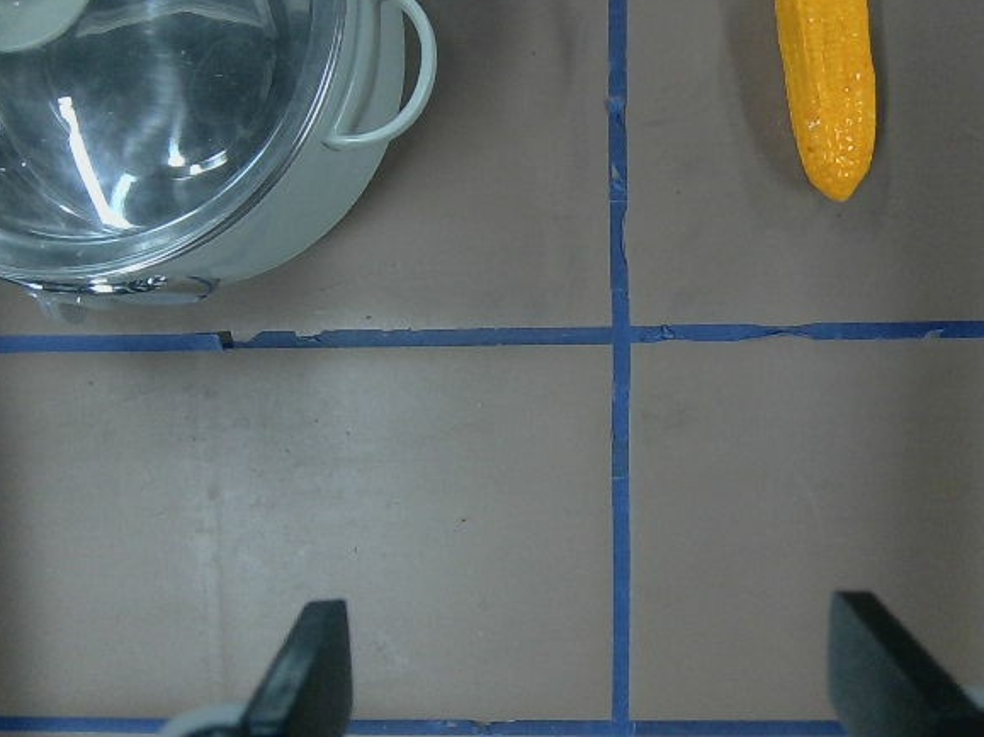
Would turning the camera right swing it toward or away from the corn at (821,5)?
toward

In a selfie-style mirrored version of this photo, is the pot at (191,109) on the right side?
yes

